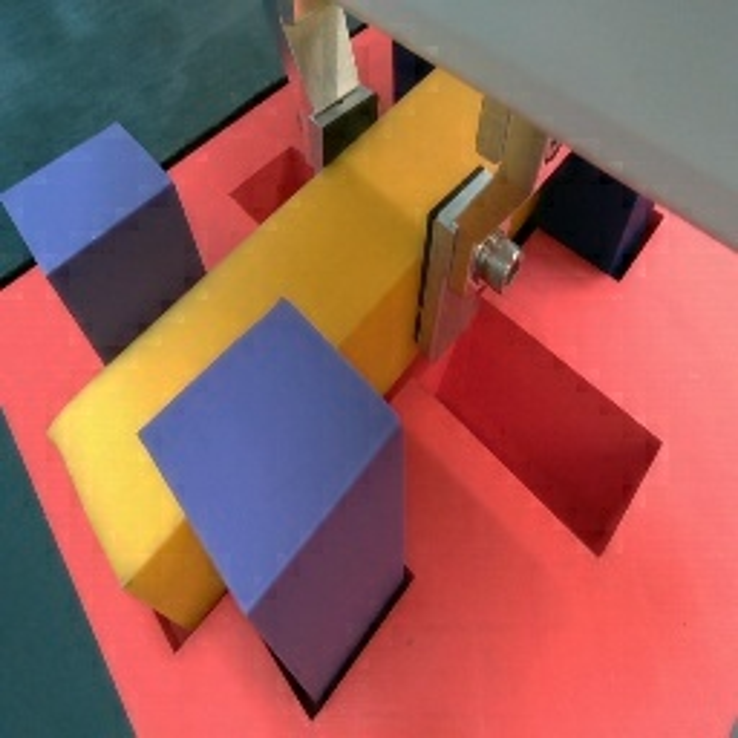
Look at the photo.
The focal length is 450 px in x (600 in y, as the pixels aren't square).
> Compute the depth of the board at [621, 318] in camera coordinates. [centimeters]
14.3 centimetres
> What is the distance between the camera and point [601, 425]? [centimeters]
13.8 centimetres
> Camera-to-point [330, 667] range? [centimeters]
9.5 centimetres
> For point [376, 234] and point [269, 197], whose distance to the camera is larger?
point [269, 197]
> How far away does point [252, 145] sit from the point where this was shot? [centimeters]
20.2 centimetres
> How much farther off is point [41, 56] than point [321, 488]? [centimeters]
19.4 centimetres
